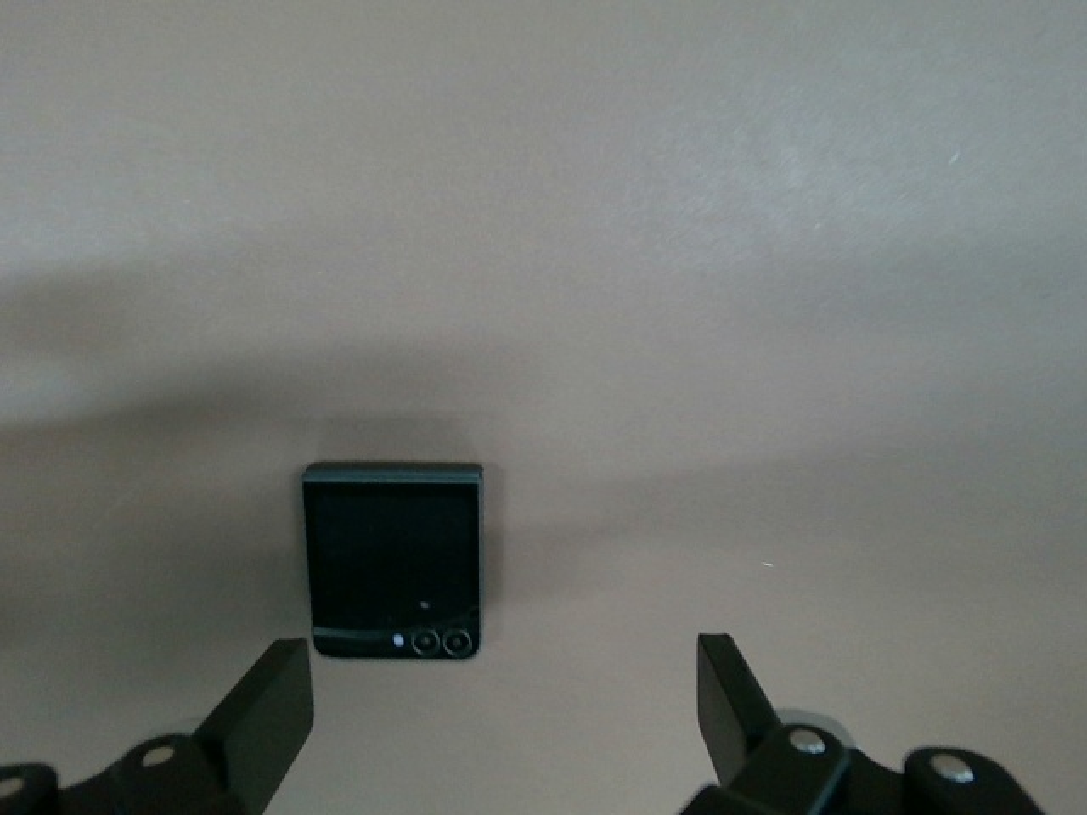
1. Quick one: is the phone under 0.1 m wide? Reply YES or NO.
YES
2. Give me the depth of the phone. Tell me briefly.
Depth: 0.263 m.
